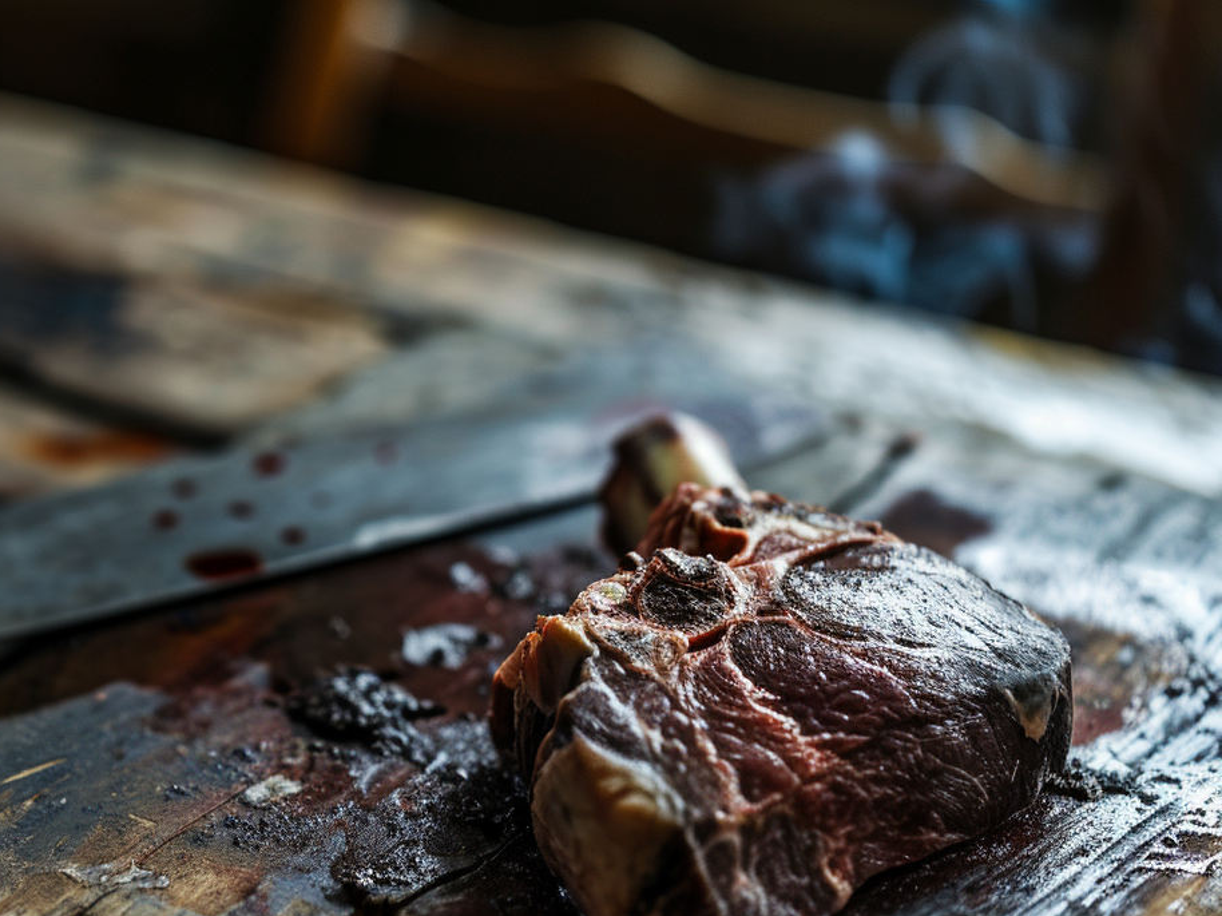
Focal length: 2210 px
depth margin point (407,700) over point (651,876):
104 millimetres
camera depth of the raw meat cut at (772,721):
432 millimetres
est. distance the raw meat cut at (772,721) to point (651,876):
45 millimetres
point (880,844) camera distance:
435 millimetres
